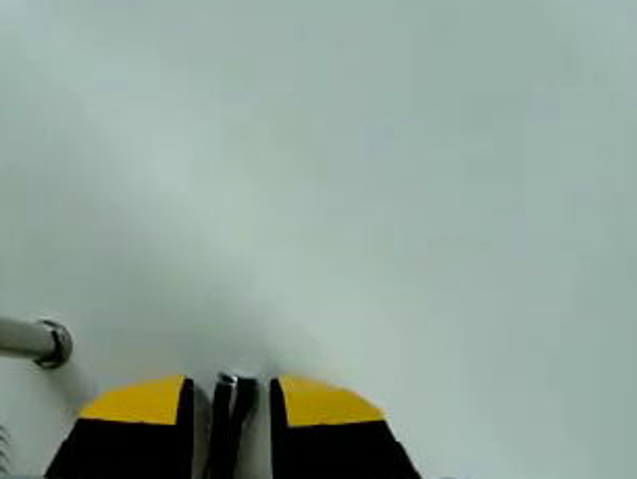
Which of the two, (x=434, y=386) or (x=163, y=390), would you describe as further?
(x=434, y=386)

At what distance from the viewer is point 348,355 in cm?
13.5

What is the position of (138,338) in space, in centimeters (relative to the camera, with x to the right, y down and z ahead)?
(-5.6, 3.3, 13.1)

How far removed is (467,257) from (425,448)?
6.5 centimetres

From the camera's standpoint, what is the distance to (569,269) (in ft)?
0.482

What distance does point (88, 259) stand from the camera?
137 millimetres

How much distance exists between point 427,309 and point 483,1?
5.81 inches

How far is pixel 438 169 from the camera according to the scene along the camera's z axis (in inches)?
6.07

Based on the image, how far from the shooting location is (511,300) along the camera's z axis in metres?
0.143

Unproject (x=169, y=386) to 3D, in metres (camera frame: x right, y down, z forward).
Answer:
(-0.036, 0.038, 0.103)

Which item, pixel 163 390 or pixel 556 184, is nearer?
pixel 163 390

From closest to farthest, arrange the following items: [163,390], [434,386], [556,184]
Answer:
[163,390] → [434,386] → [556,184]

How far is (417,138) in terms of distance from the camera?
15.7cm

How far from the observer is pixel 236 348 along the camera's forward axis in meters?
0.133

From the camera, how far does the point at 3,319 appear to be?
0.097 m

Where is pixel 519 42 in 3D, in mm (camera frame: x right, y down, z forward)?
(97, -85, 174)

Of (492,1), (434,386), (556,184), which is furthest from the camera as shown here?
(492,1)

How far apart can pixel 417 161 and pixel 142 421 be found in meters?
0.121

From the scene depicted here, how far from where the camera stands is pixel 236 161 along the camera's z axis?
150mm

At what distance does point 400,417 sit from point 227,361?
0.058 meters

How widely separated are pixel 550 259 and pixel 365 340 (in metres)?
0.075

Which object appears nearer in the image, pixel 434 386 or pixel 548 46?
pixel 434 386
